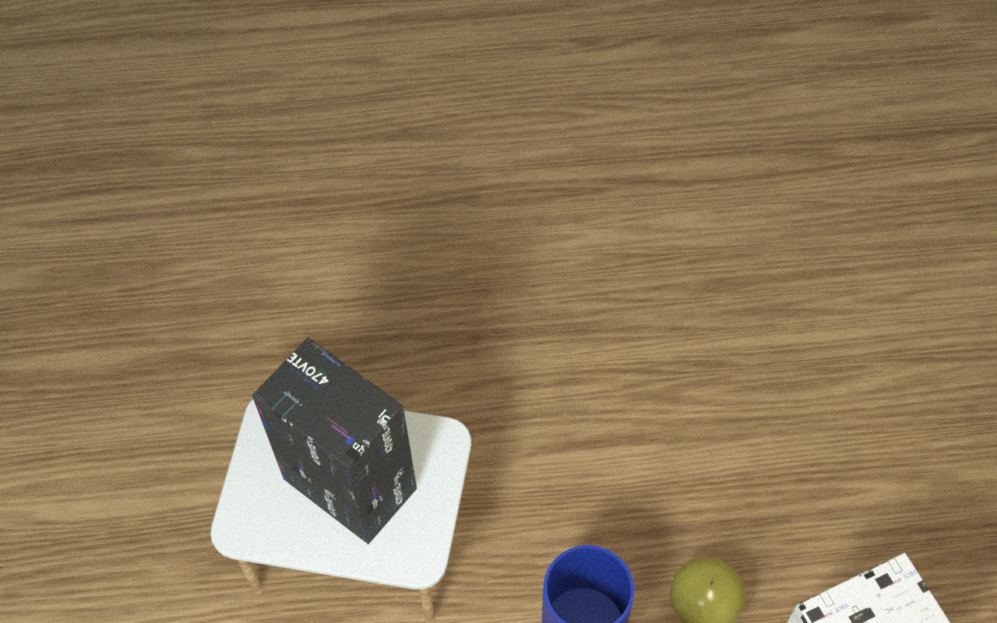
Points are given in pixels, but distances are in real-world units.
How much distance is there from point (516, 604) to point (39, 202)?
0.663 metres

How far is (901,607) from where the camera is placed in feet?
3.503

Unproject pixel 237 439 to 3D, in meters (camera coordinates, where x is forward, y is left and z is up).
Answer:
(1.185, 0.221, -0.109)

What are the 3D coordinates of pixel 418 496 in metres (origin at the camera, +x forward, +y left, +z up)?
(1.158, 0.066, -0.154)

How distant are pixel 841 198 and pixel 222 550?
736mm

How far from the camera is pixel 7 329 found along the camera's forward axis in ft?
4.569

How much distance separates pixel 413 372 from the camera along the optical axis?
53.66 inches

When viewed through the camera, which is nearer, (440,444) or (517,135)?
(440,444)

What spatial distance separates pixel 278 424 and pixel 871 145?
768 millimetres

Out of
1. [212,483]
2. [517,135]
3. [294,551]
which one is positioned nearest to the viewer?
[294,551]

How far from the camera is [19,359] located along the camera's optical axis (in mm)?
1376

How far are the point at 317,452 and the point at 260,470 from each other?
164 millimetres

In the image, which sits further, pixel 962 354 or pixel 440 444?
pixel 962 354

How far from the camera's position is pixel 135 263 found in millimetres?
1429

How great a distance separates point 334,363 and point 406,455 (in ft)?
0.339

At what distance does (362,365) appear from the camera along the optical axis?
1367mm

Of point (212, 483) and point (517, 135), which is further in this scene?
point (517, 135)

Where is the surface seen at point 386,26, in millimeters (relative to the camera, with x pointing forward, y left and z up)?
(1581, 127, 323)

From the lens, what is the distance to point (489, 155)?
1.491 metres

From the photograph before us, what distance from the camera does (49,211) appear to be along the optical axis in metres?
1.462

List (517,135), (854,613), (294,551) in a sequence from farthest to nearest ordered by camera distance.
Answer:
(517,135)
(294,551)
(854,613)

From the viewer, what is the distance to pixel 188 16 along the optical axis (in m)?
1.592

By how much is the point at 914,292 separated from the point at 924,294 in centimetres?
1.1
